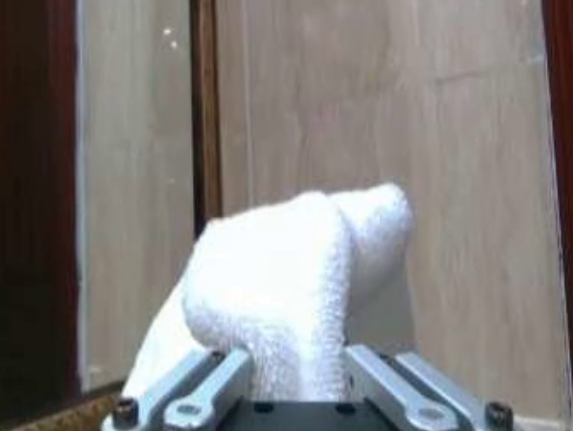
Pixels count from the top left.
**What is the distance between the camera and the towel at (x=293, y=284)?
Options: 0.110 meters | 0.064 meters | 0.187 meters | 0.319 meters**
0.187 meters

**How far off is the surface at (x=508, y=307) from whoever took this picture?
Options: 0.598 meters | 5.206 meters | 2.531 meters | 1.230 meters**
0.598 meters

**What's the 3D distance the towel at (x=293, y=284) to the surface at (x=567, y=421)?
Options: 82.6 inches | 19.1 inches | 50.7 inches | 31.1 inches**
19.1 inches

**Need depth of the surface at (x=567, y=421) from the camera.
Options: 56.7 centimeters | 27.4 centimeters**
56.7 centimeters

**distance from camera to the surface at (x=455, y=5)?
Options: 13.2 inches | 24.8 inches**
24.8 inches

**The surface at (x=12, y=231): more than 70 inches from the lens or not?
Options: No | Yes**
No

